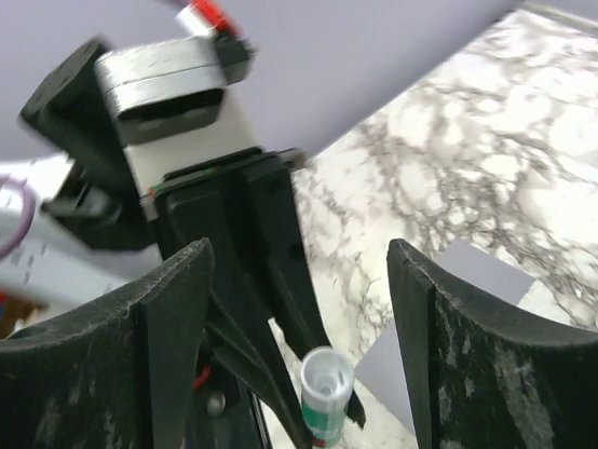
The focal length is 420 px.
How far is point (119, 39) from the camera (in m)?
0.619
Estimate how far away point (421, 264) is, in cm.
11.2
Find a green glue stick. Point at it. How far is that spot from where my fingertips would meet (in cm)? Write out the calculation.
Where the fingertips would meet: pixel (298, 248), depth ≈ 14.9 cm
Green glue stick: pixel (327, 372), depth ≈ 15.5 cm
Ahead = object depth - fingertip depth = 15.5 - 14.9 = 0.6 cm
Right of the fingertips ≈ 1.0 cm
Down from the fingertips ≈ 4.7 cm
Distance = sqrt(ahead^2 + right^2 + down^2) = sqrt(0.6^2 + 1.0^2 + 4.7^2) = 4.8 cm
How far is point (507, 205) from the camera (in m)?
0.552
